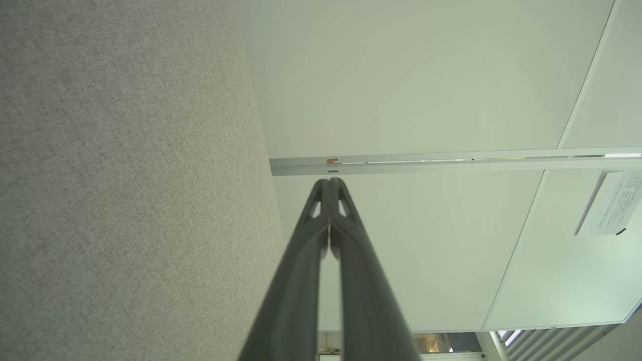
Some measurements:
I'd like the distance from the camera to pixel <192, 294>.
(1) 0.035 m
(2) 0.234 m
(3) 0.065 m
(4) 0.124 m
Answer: (2) 0.234 m
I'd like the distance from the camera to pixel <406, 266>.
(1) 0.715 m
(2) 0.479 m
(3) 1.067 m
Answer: (3) 1.067 m
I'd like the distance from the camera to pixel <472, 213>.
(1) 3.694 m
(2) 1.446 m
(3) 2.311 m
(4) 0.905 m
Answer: (4) 0.905 m
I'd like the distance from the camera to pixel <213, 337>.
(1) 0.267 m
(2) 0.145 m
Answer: (1) 0.267 m
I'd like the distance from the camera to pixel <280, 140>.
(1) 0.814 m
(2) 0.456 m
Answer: (1) 0.814 m
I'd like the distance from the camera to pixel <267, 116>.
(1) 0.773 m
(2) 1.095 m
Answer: (1) 0.773 m
